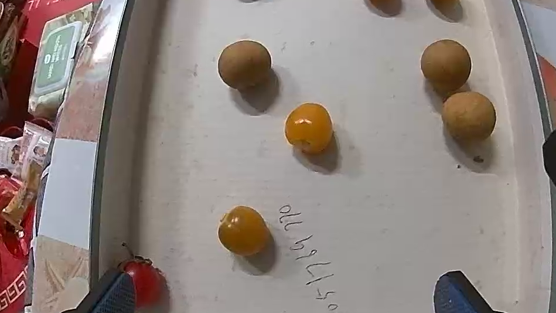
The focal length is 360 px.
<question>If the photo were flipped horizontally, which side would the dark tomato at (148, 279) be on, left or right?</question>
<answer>right</answer>
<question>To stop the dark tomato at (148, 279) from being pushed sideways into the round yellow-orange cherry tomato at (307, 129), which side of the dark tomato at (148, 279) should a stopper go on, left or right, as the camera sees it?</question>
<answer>right</answer>
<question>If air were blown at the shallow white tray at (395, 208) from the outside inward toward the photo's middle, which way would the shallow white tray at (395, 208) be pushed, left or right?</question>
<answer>left</answer>
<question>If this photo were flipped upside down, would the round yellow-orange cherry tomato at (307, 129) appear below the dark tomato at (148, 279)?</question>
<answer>yes</answer>
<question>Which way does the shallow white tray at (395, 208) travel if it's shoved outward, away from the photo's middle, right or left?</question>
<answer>right</answer>
